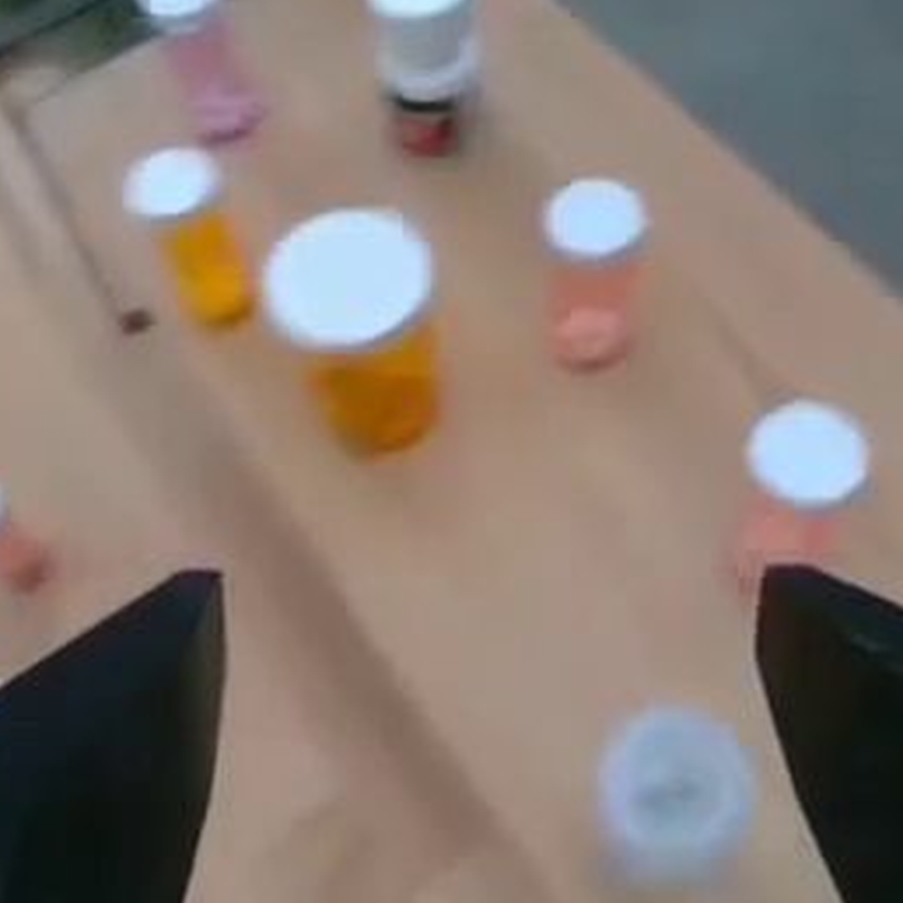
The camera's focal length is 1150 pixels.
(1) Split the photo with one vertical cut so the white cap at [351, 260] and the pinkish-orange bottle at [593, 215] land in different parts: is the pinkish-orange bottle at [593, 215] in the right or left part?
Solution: right
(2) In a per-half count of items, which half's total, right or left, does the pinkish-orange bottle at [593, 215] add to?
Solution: right
